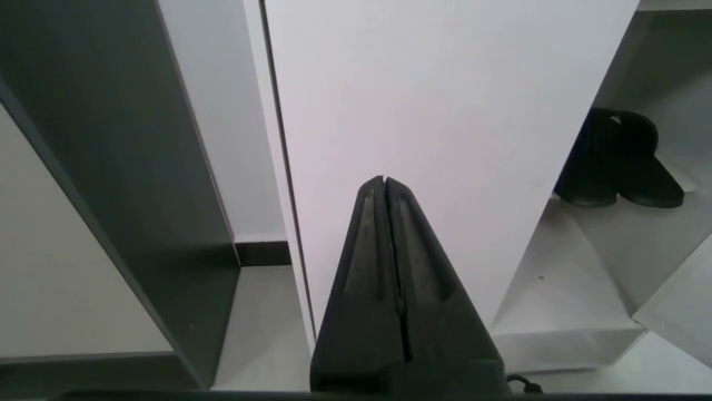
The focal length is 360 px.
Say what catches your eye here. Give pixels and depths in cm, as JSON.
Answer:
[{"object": "black slippers", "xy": [616, 162], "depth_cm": 43.6}]

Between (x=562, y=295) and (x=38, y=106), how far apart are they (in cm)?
65.8

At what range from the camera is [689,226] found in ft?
1.406

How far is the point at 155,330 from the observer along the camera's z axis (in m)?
0.454

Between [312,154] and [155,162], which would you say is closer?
[312,154]

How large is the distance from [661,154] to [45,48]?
0.676 metres

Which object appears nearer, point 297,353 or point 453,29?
point 453,29

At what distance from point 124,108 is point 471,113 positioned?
35.5 centimetres

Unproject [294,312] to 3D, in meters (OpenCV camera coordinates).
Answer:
(-0.118, 0.203, 0.688)

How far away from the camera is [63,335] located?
0.450 metres

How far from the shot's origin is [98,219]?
13.30 inches

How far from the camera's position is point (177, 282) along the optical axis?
1.594 ft

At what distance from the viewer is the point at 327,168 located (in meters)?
0.307

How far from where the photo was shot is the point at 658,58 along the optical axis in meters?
0.480

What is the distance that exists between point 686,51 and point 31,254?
77.0 centimetres

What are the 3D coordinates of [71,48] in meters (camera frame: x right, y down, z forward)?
(-0.248, -0.137, 0.311)

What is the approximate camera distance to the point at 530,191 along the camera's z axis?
1.094 ft
